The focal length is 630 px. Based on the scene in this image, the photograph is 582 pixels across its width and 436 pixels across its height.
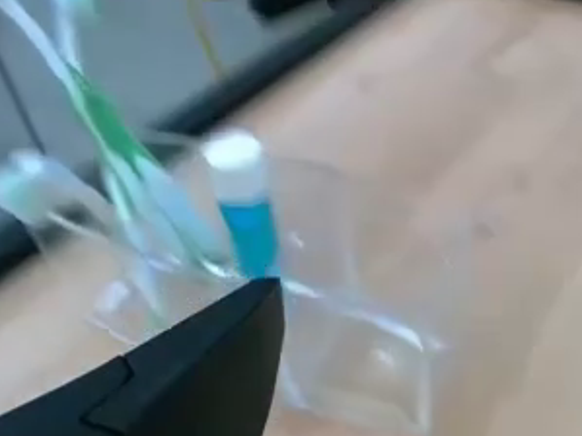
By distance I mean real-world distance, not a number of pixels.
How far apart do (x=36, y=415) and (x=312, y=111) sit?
39.3 centimetres

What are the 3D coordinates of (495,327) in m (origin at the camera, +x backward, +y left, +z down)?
(-0.288, -0.096, 0.052)

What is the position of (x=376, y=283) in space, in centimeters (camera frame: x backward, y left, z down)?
(-32.1, -4.4, 3.3)

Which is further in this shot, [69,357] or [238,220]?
[69,357]

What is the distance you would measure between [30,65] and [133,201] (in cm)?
238.2

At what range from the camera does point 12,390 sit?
308mm

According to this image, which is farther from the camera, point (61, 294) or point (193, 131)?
point (193, 131)

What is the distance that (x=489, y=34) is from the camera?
1.643ft

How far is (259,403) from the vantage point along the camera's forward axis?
0.319ft

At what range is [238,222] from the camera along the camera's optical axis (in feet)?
0.86

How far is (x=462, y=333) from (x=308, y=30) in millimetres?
309

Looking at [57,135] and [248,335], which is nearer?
[248,335]

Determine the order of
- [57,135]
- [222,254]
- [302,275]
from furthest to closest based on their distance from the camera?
[57,135]
[302,275]
[222,254]

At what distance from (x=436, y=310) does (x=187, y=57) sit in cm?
217.8

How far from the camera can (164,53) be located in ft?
7.83

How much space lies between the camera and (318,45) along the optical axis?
0.50 metres

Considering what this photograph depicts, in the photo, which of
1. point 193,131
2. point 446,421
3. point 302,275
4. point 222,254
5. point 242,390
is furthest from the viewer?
point 193,131

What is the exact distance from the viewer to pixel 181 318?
0.32 metres

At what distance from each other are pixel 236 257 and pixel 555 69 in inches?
12.19

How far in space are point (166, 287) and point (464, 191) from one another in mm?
174

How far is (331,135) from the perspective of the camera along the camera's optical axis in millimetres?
422

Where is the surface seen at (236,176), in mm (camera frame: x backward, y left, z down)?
(-252, 20, -17)

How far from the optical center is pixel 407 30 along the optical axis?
20.58 inches
